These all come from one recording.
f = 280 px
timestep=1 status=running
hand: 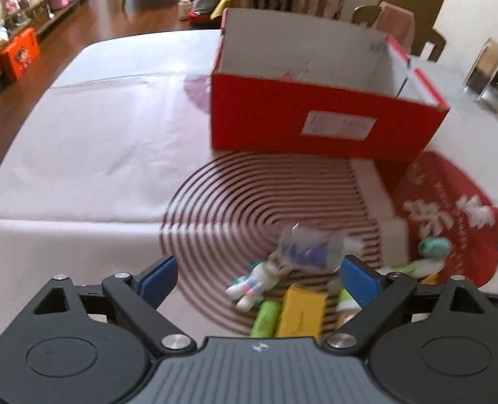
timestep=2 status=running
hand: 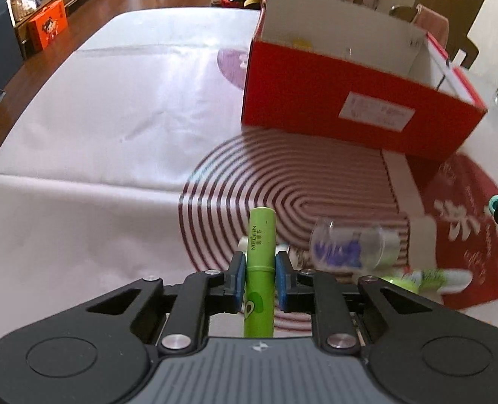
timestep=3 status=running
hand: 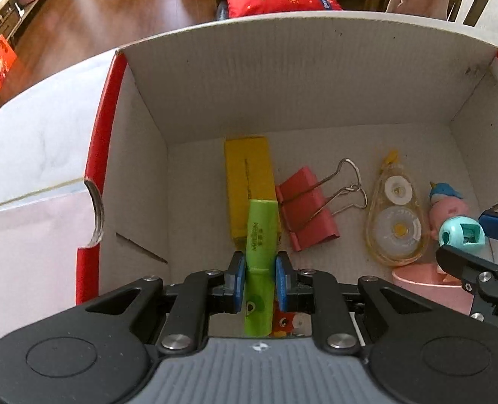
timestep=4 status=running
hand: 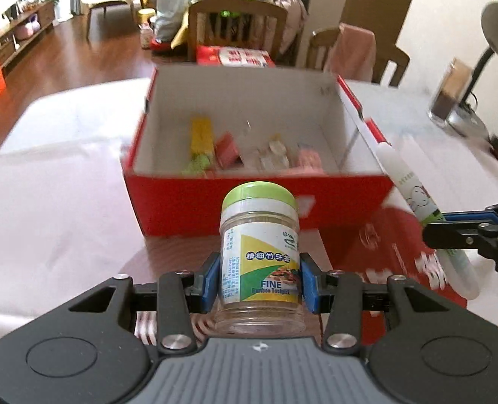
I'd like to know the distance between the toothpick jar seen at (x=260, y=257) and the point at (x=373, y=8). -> 2497 mm
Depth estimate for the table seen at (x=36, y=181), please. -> 332 mm
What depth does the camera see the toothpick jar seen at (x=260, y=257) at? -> 128 mm
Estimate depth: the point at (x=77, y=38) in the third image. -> 1570 mm
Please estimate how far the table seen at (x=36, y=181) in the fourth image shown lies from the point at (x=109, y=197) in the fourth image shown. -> 138 mm
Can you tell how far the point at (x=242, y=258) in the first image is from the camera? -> 255 mm
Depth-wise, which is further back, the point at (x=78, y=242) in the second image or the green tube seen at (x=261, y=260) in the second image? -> The point at (x=78, y=242) in the second image
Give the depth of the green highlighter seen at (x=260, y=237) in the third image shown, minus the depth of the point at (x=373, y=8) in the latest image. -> -1608 mm
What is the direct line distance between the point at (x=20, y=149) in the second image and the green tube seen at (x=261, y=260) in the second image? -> 328 mm
